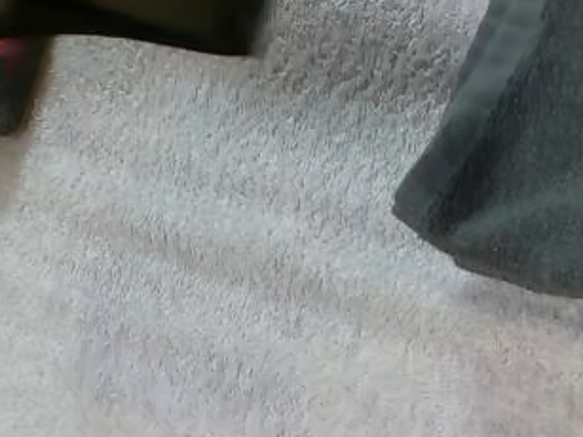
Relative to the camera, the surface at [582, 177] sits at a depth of 383 millimetres.
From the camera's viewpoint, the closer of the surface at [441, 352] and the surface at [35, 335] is the surface at [441, 352].
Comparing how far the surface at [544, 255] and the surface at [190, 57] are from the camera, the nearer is the surface at [544, 255].
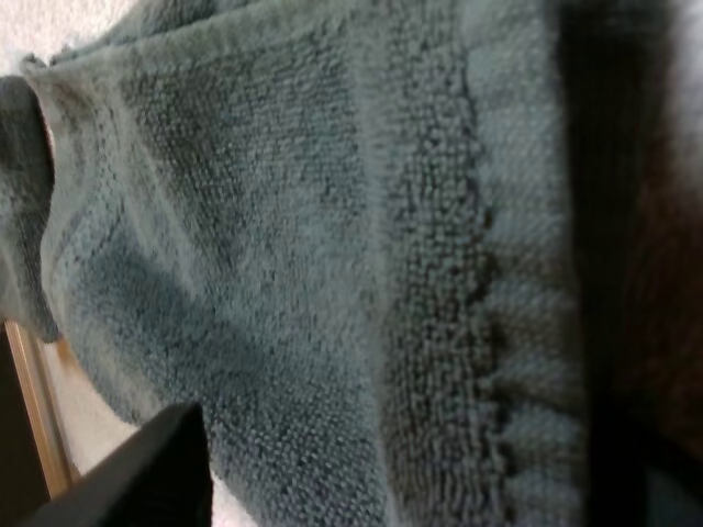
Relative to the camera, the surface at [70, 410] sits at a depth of 542 millimetres.
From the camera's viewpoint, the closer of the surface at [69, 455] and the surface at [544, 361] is the surface at [544, 361].
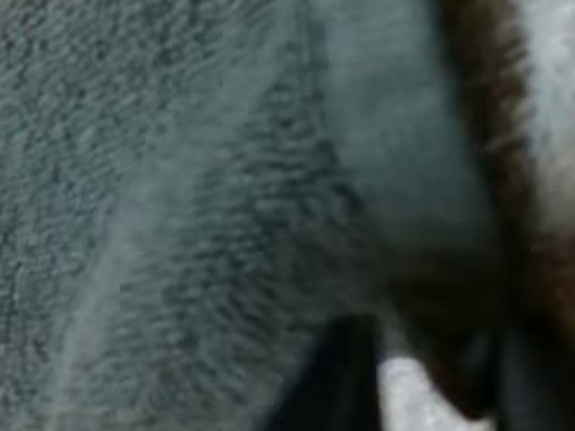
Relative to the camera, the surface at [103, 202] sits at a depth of 163 millimetres.
